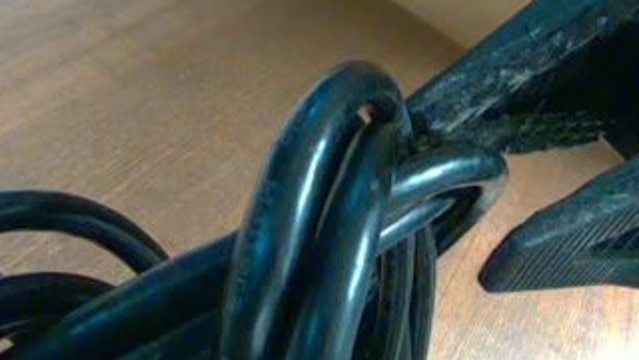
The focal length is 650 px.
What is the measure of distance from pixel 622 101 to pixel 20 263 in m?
0.380

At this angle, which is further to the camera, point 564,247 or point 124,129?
point 124,129

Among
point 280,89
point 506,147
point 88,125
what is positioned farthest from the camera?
point 280,89

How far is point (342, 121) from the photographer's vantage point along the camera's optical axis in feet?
0.298

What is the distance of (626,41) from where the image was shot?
0.446ft

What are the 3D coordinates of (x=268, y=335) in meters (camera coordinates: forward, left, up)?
(0.079, 0.006, -0.019)

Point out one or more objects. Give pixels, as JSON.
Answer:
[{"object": "cables", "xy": [228, 313]}]

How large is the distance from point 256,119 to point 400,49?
0.302 meters

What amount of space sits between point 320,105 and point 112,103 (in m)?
0.499

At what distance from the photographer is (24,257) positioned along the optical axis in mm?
420

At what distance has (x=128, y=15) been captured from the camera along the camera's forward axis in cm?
64.9

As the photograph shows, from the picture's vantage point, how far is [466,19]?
36.20 inches

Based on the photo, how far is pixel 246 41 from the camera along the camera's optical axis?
0.709 m

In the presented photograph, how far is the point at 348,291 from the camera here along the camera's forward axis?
3.23 inches

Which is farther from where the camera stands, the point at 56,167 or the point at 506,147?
the point at 56,167

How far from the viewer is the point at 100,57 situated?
58.7cm

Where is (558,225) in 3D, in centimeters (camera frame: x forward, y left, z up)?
(10.1, -3.6, -0.7)
